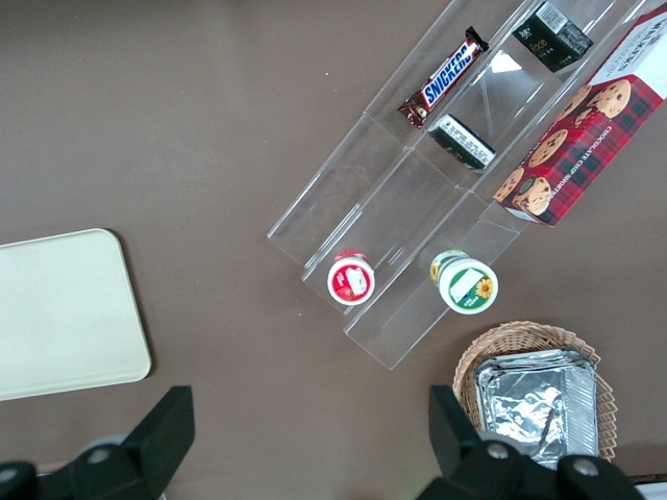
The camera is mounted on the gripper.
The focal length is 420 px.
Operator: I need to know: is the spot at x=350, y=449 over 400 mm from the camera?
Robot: Yes
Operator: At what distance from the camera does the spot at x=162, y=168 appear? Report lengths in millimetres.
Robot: Maybe 621 mm.
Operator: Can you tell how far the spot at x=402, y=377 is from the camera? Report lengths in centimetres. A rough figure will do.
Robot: Roughly 66 cm from the viewpoint.
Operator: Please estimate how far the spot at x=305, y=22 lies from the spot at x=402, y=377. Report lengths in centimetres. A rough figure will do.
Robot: Around 55 cm, point to point.
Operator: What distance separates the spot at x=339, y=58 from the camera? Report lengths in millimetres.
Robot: 582 mm or so.
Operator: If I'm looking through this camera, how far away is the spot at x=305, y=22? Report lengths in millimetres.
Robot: Estimated at 576 mm.
